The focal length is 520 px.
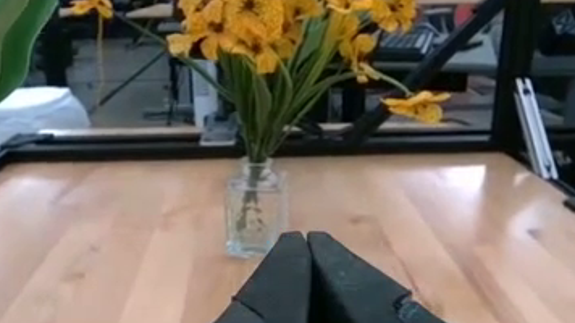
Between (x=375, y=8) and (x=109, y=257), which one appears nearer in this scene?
(x=375, y=8)

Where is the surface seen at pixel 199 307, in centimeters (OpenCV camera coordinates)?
(-7.1, 11.7, 41.4)

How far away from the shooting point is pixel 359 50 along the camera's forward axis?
36.6 cm

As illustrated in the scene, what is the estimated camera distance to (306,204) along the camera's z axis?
0.605 meters

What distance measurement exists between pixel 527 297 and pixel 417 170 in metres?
0.300

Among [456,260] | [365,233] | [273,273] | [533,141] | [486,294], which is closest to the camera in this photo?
[273,273]

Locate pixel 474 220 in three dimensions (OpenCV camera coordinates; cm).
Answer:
(19.7, 6.3, 56.4)

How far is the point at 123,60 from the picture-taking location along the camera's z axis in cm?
405.6

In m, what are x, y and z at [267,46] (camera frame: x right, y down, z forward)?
(-0.014, -0.079, 0.360)

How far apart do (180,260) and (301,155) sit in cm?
33.3

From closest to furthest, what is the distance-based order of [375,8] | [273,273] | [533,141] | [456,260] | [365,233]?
1. [273,273]
2. [375,8]
3. [456,260]
4. [365,233]
5. [533,141]

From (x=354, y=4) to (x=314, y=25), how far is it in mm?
38

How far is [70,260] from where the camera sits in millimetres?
481

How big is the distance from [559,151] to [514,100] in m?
0.118

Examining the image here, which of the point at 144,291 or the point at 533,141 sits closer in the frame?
the point at 144,291

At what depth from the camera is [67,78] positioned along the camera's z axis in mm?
3584

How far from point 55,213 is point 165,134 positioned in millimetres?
260

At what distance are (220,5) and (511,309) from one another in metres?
0.318

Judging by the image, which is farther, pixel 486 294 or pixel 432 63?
pixel 432 63

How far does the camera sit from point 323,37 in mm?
376

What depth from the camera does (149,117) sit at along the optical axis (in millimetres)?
3249

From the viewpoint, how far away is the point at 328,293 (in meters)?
0.083

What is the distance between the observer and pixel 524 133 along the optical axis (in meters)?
0.734
